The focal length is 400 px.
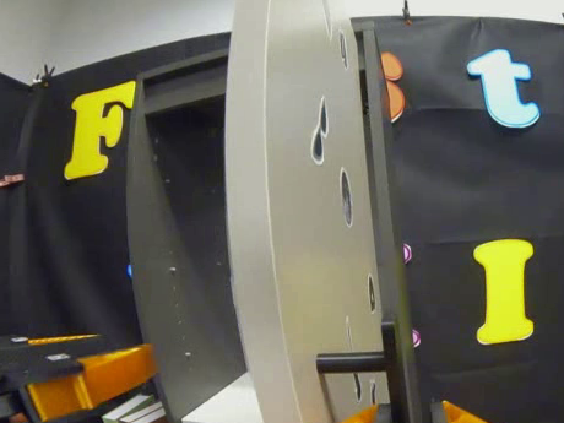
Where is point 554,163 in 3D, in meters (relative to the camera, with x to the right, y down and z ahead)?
(0.715, -0.157, 0.854)

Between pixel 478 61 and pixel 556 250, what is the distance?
0.63 m

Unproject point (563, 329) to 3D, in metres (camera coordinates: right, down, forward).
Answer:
(0.739, 0.371, 0.813)

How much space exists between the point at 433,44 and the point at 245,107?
40.80 inches

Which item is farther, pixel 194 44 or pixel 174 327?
pixel 194 44

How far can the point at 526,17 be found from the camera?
92.1 centimetres

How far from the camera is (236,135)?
127 mm

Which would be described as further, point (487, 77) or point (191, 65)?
point (487, 77)

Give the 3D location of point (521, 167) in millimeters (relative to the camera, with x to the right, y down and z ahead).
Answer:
(612, -139, 871)

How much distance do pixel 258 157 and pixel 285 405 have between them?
88 mm

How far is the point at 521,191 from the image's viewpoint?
0.87m

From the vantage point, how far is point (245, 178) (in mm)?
123

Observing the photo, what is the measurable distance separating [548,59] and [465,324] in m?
0.91

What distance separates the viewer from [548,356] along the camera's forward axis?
81.3 cm

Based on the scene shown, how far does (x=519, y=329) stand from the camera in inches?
32.81

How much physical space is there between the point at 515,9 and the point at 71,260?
151.0cm

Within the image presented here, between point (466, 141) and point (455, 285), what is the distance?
41.8cm

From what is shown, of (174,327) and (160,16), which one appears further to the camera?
(160,16)

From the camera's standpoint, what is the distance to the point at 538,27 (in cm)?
89.8

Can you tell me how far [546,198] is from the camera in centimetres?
85.3

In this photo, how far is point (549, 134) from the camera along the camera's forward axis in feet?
2.82
